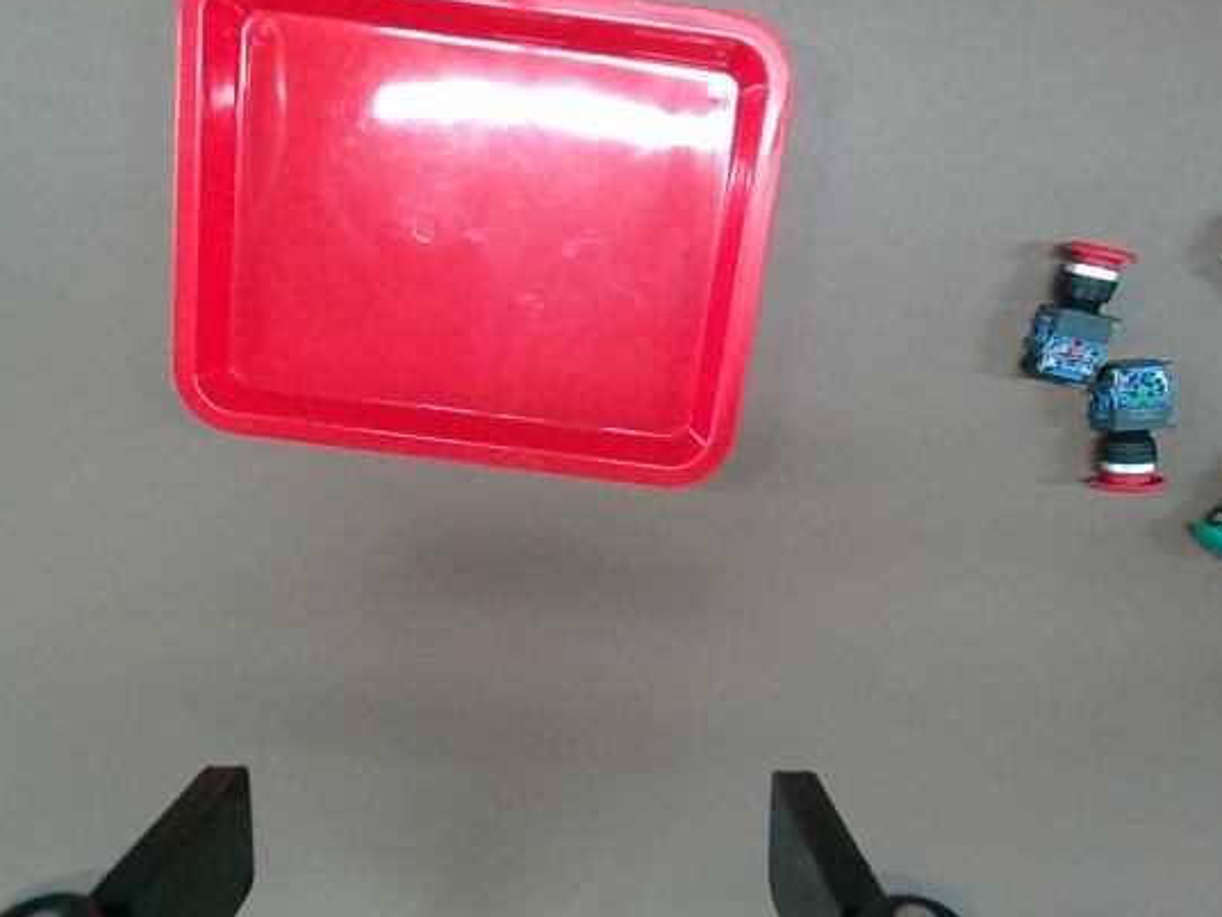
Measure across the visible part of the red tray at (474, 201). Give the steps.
Actual size ≈ 32.9 cm
Opposite edges: (178, 183), (763, 257)
Size in the image = √((763 − 178)² + (257 − 183)²) = 590 px
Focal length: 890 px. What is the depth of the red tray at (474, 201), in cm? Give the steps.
Distance from the camera = focal length × actual size ÷ size in the image = 890 × 32.9 ÷ 590 = 49.6 cm
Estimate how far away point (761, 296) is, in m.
0.528
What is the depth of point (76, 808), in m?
0.622
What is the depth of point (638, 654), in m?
0.585
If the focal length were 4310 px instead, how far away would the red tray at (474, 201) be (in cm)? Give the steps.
Distance from the camera = focal length × actual size ÷ size in the image = 4310 × 32.9 ÷ 590 = 240.3 cm
